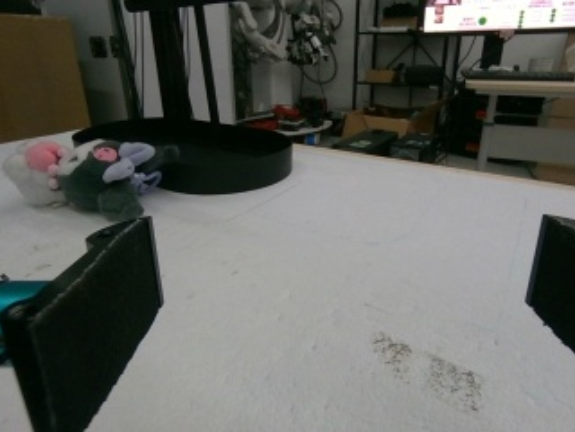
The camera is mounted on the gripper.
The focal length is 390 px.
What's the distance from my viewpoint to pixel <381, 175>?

The camera is 41.4 cm from pixel <381, 175>.

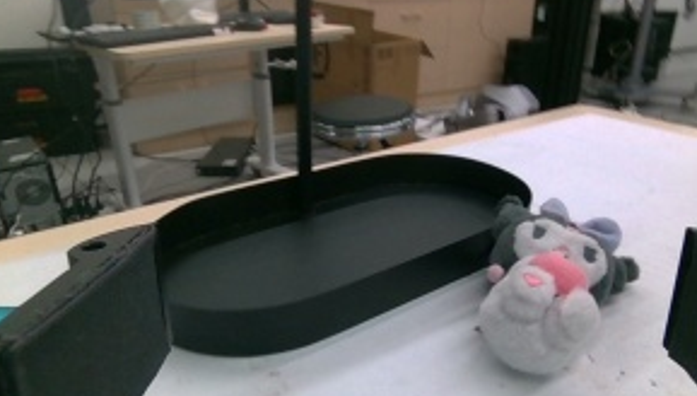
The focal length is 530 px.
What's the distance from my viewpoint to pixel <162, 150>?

The camera is 258.9 cm from pixel <162, 150>.

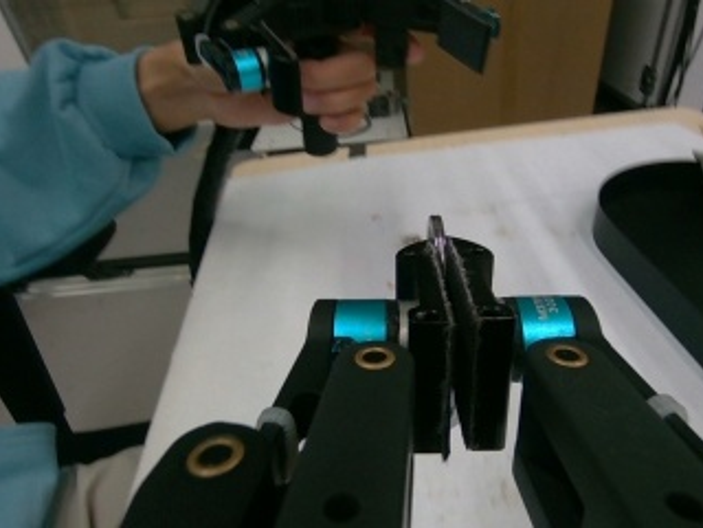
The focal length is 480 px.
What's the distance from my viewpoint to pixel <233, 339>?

The camera is 31.7 cm from pixel <233, 339>.

